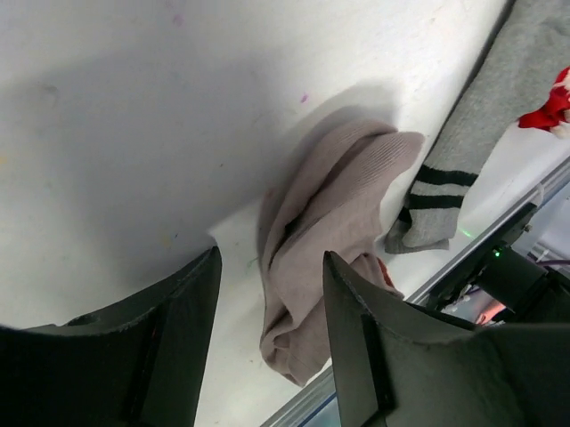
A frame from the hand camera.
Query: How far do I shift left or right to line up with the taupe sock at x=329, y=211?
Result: Approximately 2.6 cm right.
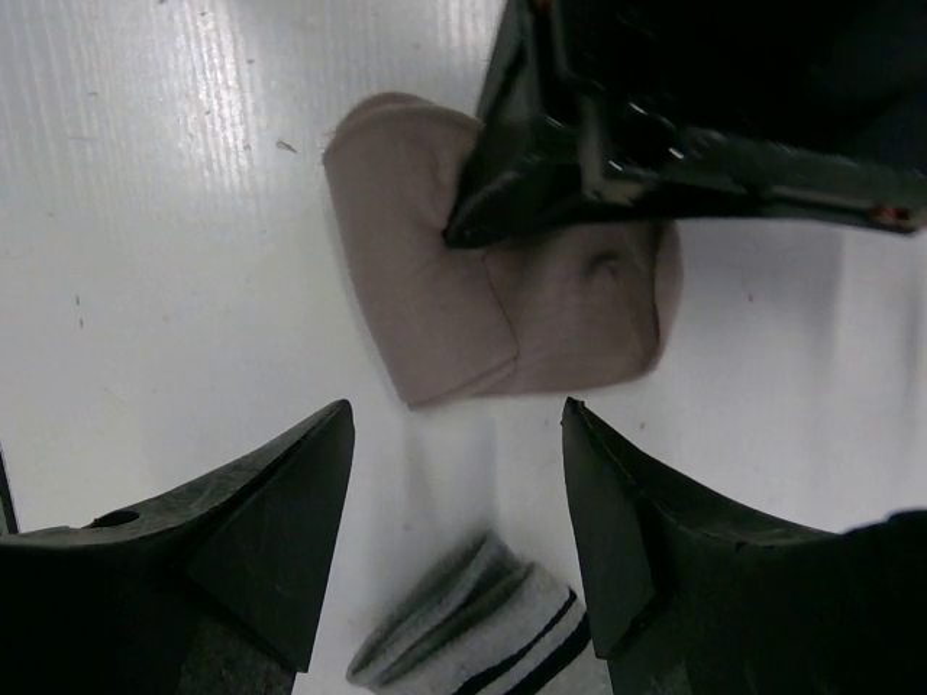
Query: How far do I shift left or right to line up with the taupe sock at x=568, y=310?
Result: Approximately 3.8 cm right.
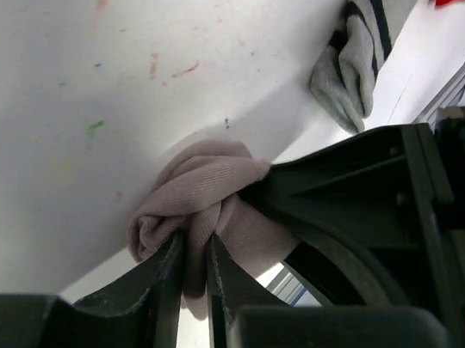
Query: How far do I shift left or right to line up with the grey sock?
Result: Approximately 8.4 cm right.
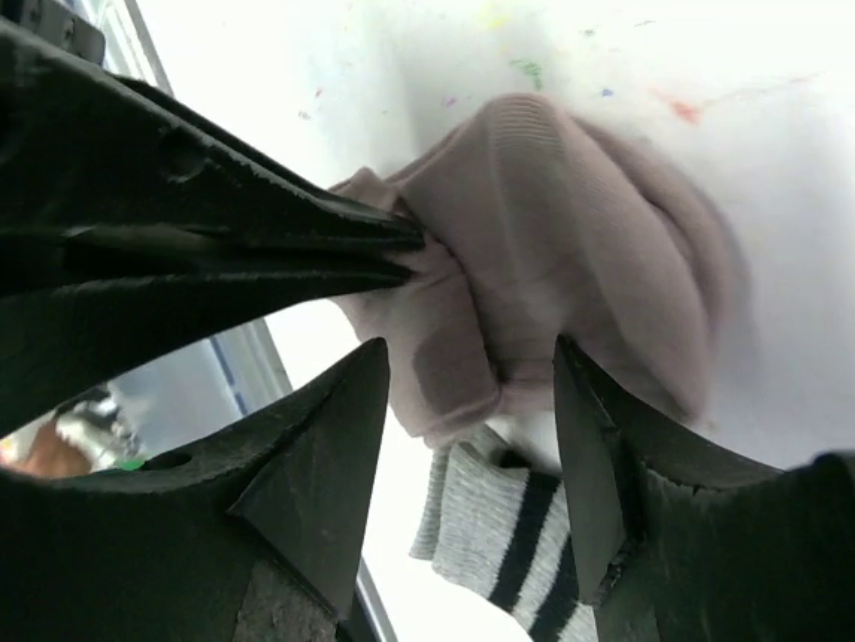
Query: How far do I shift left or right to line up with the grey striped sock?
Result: Approximately 0.8 cm right.
